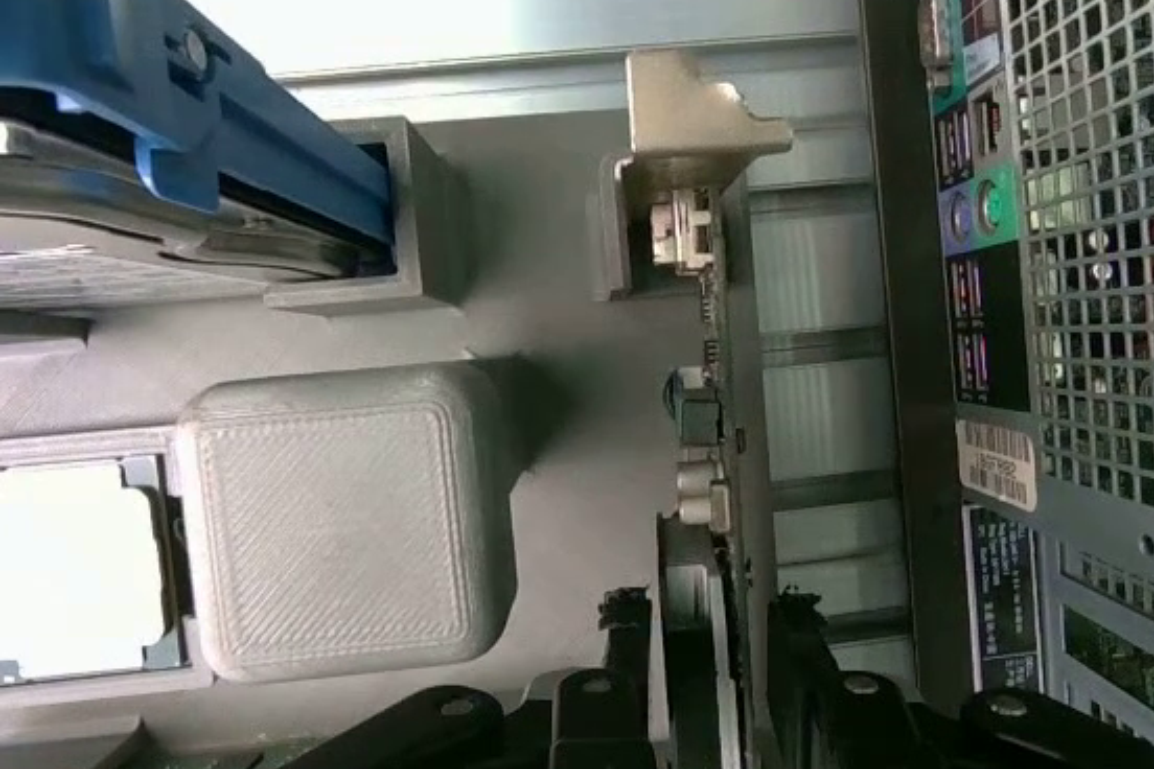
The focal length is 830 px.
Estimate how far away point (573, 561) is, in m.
0.22
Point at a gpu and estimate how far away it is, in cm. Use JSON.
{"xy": [713, 494], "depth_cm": 14.6}
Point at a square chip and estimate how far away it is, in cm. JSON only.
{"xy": [76, 569], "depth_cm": 19.4}
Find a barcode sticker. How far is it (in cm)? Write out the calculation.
Pixel: (1006, 462)
Endpoints: (996, 425), (996, 500)
Size in pixels = 500 − 425 = 75 px
Real size ≈ 1.8 cm
Depth = focal length × real size / size in pixels = 830 × 1.8 / 75 = 19.9 cm
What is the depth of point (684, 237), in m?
0.14
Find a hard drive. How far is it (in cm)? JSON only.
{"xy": [107, 232], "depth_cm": 9.9}
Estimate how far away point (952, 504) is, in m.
0.21
